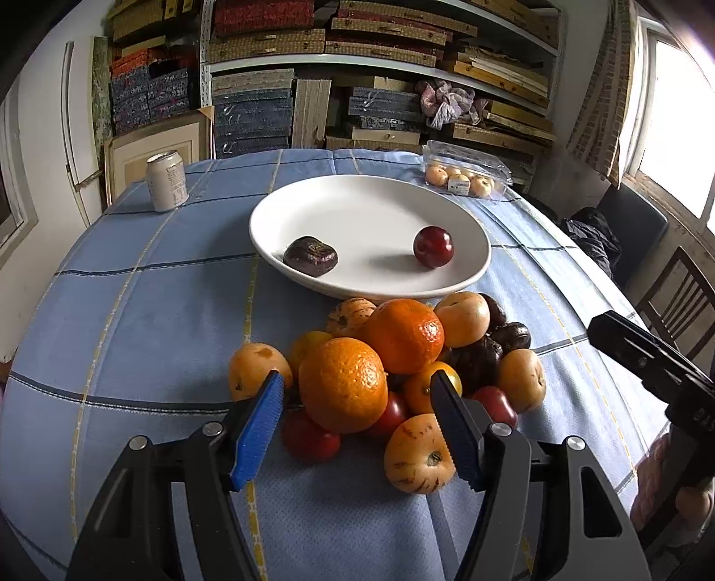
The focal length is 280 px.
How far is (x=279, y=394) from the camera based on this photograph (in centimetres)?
10.9

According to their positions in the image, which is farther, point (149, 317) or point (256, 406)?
point (149, 317)

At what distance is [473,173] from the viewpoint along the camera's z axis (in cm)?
44.7

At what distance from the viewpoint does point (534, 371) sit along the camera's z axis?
0.515 feet

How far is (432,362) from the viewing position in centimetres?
15.4

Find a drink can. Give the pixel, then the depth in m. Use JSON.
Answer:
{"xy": [166, 181], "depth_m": 0.304}

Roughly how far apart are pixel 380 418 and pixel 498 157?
1.595 metres

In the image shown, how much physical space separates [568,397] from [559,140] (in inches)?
68.49

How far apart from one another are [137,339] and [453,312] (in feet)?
0.838

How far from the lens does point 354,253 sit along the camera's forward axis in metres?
0.275

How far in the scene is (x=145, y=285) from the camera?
0.739 feet

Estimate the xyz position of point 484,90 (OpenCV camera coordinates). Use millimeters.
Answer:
(663, -1129, 1010)

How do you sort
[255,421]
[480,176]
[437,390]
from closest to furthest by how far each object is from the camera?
[255,421] → [437,390] → [480,176]

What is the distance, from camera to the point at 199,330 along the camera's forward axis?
0.198 meters

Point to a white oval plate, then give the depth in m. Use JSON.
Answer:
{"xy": [358, 197], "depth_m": 0.363}

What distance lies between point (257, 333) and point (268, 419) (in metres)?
0.123

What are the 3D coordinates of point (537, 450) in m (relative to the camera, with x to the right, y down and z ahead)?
(0.057, 0.047, 0.065)

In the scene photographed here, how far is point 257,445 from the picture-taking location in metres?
0.078

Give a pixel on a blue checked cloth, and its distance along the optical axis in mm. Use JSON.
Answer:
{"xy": [148, 309], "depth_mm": 205}

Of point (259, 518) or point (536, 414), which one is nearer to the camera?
point (259, 518)
